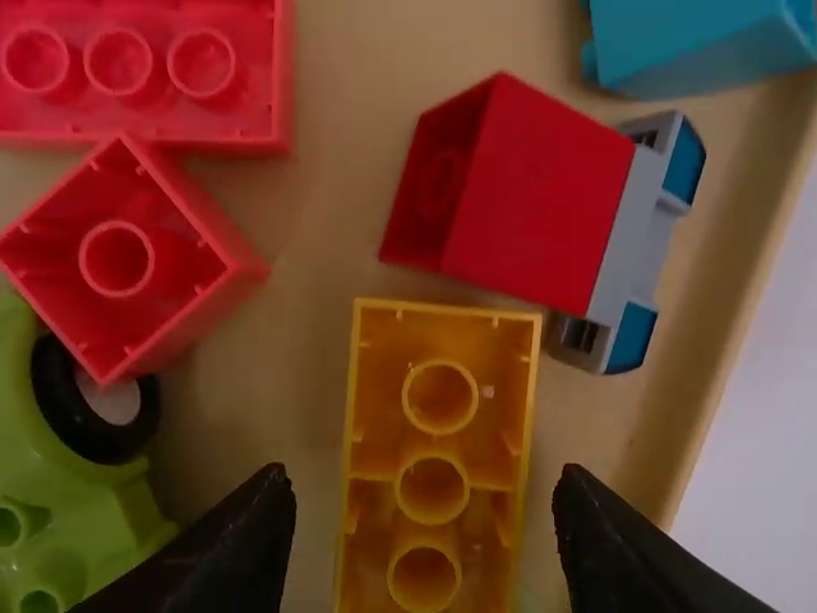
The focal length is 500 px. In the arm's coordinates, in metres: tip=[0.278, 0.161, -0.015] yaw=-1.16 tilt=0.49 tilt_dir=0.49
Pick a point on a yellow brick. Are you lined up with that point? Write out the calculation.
Yellow brick: pixel (441, 441)
Going straight down, the gripper lands at: (422, 492)
Error right in the image ≈ 0.004 m
Error up in the image ≈ 0.011 m
Image right, in the arm's axes = (cos(yaw), sin(yaw)) = (cos(-1.16), sin(-1.16)) = (0.399, -0.917)
Image up, in the arm's axes = (-sin(yaw), cos(yaw)) = (0.917, 0.399)
Move = error right × image right + error up × image up = 0.004 × (0.399, -0.917) + 0.011 × (0.917, 0.399) = (0.012, 0.001) m
Target = tip + move = (0.278, 0.161) + (0.012, 0.001) = (0.290, 0.162) m
Length of the move = √(0.012² + 0.001²) = 0.012 m
Lined up (within 0.02 m)? 0.012 < 0.02, so yes
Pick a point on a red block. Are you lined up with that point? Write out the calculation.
Red block: pixel (536, 206)
Going straight down, the gripper lands at: (422, 492)
Error right in the image ≈ 0.020 m
Error up in the image ≈ 0.051 m
Image right, in the arm's axes = (cos(yaw), sin(yaw)) = (cos(-1.16), sin(-1.16)) = (0.399, -0.917)
Image up, in the arm's axes = (-sin(yaw), cos(yaw)) = (0.917, 0.399)
Move = error right × image right + error up × image up = 0.020 × (0.399, -0.917) + 0.051 × (0.917, 0.399) = (0.055, 0.002) m
Target = tip + move = (0.278, 0.161) + (0.055, 0.002) = (0.333, 0.163) m
Length of the move = √(0.055² + 0.002²) = 0.055 m
Lined up (within 0.02 m)? 0.055 ≥ 0.02, so no
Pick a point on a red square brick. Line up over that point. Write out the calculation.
Red square brick: pixel (123, 262)
Going straight down, the gripper lands at: (422, 492)
Error right in the image ≈ -0.054 m
Error up in the image ≈ 0.044 m
Image right, in the arm's axes = (cos(yaw), sin(yaw)) = (cos(-1.16), sin(-1.16)) = (0.399, -0.917)
Image up, in the arm's axes = (-sin(yaw), cos(yaw)) = (0.917, 0.399)
Move = error right × image right + error up × image up = -0.054 × (0.399, -0.917) + 0.044 × (0.917, 0.399) = (0.019, 0.067) m
Target = tip + move = (0.278, 0.161) + (0.019, 0.067) = (0.297, 0.228) m
Length of the move = √(0.019² + 0.067²) = 0.070 m
Lined up before the move (within 0.02 m)? 0.070 ≥ 0.02, so no
